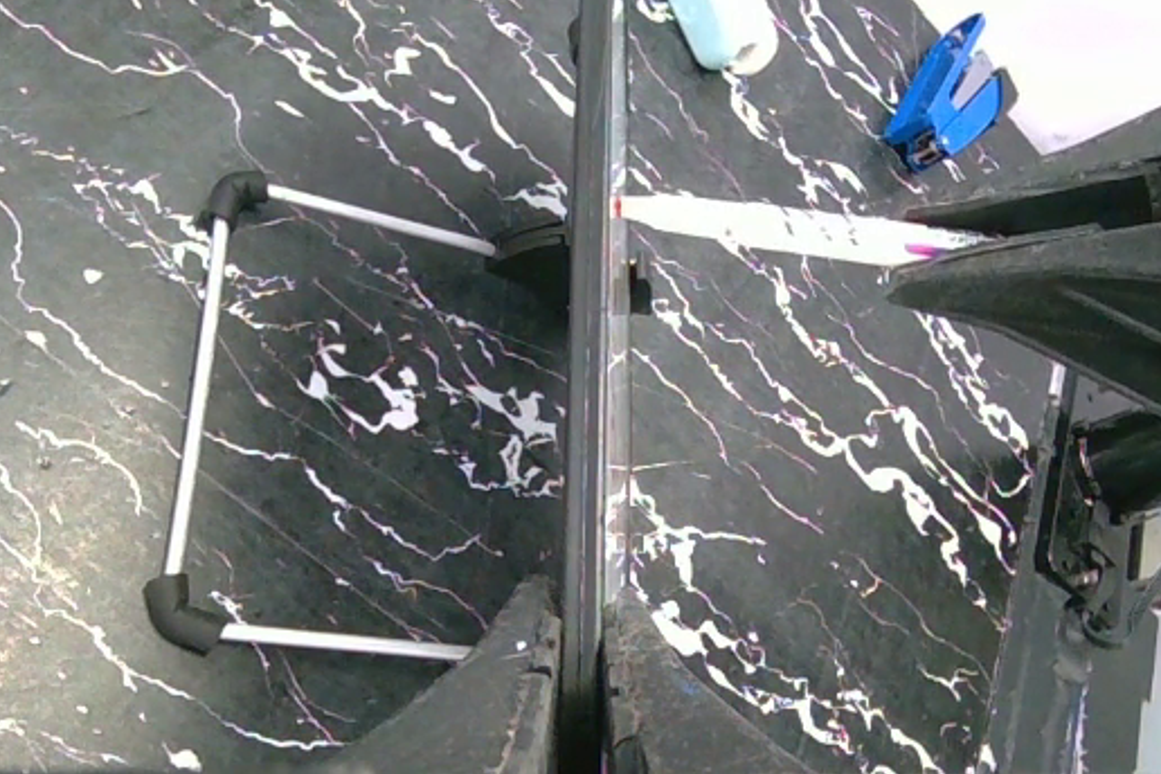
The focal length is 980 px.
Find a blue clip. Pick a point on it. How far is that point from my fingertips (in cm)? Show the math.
Where the fingertips would meet: pixel (578, 603), depth ≈ 14.9 cm
Blue clip: pixel (932, 127), depth ≈ 56.9 cm
Ahead = object depth − fingertip depth = 56.9 − 14.9 = 42.0 cm
Right of the fingertips ≈ 20.2 cm
Down from the fingertips ≈ -23.0 cm
Total distance = √(ahead² + right² + down²) = √(42.0² + 20.2² + (-23.0)²) = 52.0 cm
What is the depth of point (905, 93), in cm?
60.2
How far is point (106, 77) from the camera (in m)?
0.309
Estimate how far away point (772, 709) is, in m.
0.394
